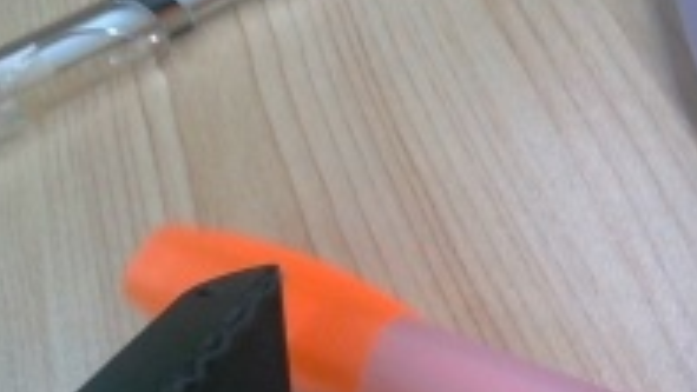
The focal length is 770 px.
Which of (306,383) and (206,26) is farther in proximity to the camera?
(206,26)

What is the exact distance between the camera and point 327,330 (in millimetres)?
96

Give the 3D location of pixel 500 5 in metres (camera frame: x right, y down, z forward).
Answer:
(0.031, -0.039, 0.156)

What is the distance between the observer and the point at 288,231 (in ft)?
0.459

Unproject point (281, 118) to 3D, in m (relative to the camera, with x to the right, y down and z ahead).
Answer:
(-0.012, -0.015, 0.154)

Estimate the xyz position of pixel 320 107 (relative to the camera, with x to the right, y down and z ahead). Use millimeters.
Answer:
(-5, -17, 153)

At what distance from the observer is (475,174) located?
0.446 feet

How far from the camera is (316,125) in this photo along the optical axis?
0.151m

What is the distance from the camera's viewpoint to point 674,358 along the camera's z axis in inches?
4.29

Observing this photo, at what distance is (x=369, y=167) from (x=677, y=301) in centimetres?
6.0

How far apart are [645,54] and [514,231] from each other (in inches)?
1.77

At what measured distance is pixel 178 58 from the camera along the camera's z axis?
17.0 centimetres

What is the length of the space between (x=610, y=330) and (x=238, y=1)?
10.7cm

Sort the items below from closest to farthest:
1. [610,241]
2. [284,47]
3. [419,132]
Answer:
[610,241] → [419,132] → [284,47]

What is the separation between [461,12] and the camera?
15.7 cm

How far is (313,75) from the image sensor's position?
158 mm

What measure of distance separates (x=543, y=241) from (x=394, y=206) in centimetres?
2.7

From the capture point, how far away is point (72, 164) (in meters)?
0.161

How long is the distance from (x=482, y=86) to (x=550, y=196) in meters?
0.028

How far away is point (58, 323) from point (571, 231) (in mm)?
89

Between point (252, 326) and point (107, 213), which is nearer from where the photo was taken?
point (252, 326)

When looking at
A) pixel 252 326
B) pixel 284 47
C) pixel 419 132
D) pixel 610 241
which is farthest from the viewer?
pixel 284 47

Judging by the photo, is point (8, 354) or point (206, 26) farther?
point (206, 26)
